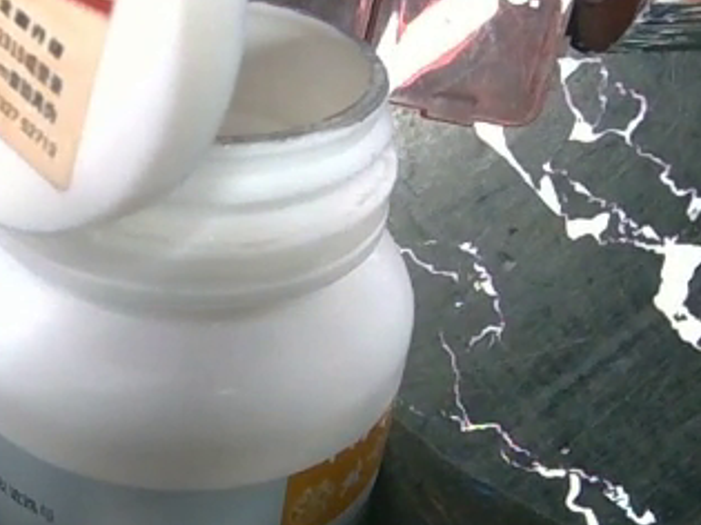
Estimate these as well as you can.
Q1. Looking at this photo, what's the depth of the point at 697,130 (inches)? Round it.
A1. 7 in

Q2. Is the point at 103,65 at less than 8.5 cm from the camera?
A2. yes

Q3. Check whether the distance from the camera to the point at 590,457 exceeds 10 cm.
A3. yes

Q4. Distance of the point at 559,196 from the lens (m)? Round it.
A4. 0.18 m

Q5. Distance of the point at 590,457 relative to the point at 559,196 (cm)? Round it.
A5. 5 cm

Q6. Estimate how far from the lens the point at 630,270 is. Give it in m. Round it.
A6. 0.19 m

